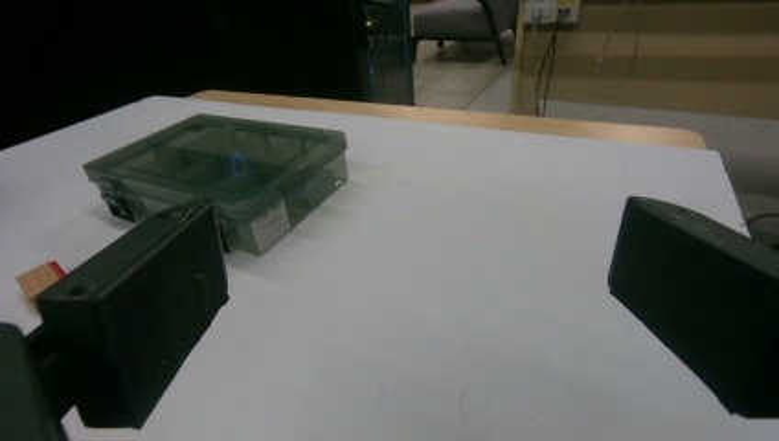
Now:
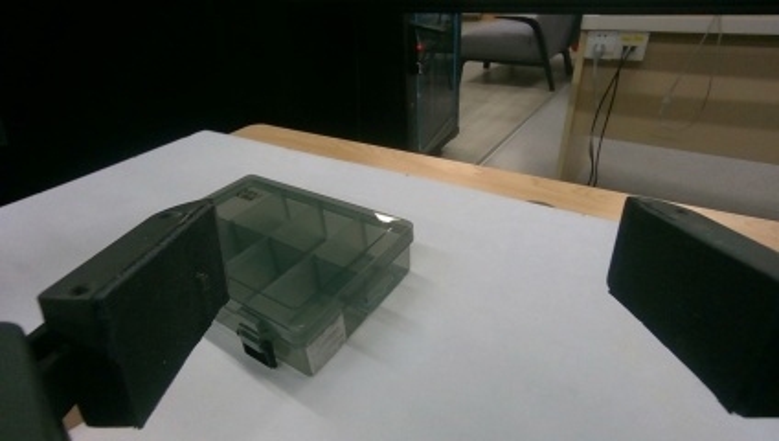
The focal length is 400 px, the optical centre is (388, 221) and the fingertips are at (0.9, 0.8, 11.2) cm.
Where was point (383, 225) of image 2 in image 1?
[318, 137]
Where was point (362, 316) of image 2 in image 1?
[304, 214]
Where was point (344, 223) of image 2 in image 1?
[285, 141]
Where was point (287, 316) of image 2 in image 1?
[232, 197]
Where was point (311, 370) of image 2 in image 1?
[259, 249]
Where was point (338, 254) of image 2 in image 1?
[277, 159]
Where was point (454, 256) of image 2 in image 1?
[388, 167]
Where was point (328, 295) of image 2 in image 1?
[266, 182]
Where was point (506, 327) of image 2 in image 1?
[429, 210]
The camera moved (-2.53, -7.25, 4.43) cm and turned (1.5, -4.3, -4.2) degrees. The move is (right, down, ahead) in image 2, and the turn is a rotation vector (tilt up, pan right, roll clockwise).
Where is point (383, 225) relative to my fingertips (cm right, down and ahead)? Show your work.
Match in image 1: (318, 137)
Lens distortion: small
Without the rotation = (318, 137) rotated by (-1.5, 4.3, 4.2) degrees = (355, 145)
Shift in y = 145 - 225 = -80 px
Pixels from centre = 145 - 221 = -76 px
Depth = (focal length * move down - pixels from centre * move ahead) / shift = (400 * (-7.25) - (-76) * 4.43) / (-80) = (-2900 - (-336.68)) / (-80) = -2563.32 / (-80) = 32.0 cm
Right of the camera = (x - centre x) * depth / focal length = (383 - 388) * 32.0 / 400 = -0.4 cm
Down from the camera = (y - centre y) * depth / focal length = (225 - 221) * 32.0 / 400 = 0.3 cm
Offset = (right, down, depth) - fingertips = (-0.4, 0.3, 32.0) - (0.9, 0.8, 11.2) = (-1.3, -0.5, 20.8) cm
Would closing now pinch that exact spot? no
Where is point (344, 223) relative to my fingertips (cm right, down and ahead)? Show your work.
Match in image 1: (285, 141)
Lens distortion: small
Without the rotation = (285, 141) rotated by (-1.5, 4.3, 4.2) degrees = (322, 147)
Shift in y = 147 - 223 = -76 px
Pixels from centre = 147 - 221 = -74 px
Depth = (focal length * move down - pixels from centre * move ahead) / shift = (400 * (-7.25) - (-74) * 4.43) / (-76) = (-2900 - (-327.82)) / (-76) = -2572.18 / (-76) = 33.8 cm
Right of the camera = (x - centre x) * depth / focal length = (344 - 388) * 33.8 / 400 = -3.7 cm
Down from the camera = (y - centre y) * depth / focal length = (223 - 221) * 33.8 / 400 = 0.2 cm
Offset = (right, down, depth) - fingertips = (-3.7, 0.2, 33.8) - (0.9, 0.8, 11.2) = (-4.6, -0.6, 22.6) cm
Would closing now pinch that exact spot? no
